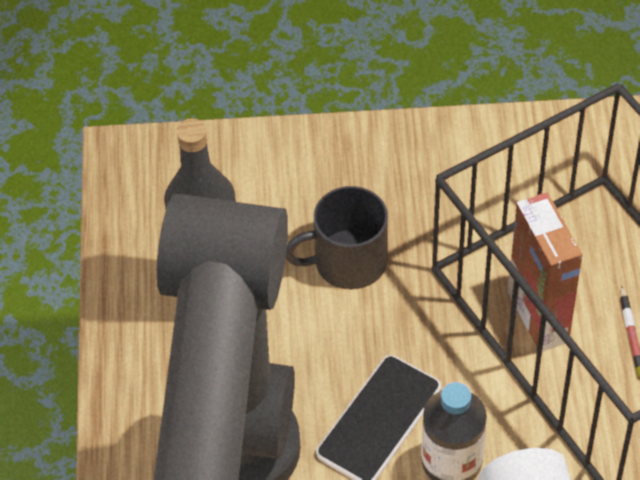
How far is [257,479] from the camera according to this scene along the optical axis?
81.64 inches

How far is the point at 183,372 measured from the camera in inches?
69.01

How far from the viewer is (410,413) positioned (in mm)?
2146

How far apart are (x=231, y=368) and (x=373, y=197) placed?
514 mm

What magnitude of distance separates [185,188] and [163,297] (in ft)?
0.76

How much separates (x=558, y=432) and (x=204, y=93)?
153.6 centimetres

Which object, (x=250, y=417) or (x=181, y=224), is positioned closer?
(x=181, y=224)

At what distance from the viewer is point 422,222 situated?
2301 mm

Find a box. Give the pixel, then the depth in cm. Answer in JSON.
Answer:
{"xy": [545, 265], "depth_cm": 207.2}

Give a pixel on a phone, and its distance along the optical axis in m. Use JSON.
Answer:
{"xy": [378, 419], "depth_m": 2.142}

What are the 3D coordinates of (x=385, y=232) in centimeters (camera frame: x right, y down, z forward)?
(7.3, -0.8, 220.1)

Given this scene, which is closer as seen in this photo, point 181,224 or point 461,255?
point 181,224

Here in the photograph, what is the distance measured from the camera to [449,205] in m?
2.31

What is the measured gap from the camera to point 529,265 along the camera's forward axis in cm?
212.7

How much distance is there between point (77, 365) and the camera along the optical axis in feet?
10.49

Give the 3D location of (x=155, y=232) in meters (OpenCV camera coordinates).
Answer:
(-0.192, -0.009, 2.302)

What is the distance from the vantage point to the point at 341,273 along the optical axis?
2.23m

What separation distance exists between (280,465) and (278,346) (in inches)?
6.81

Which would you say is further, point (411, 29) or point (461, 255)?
point (411, 29)
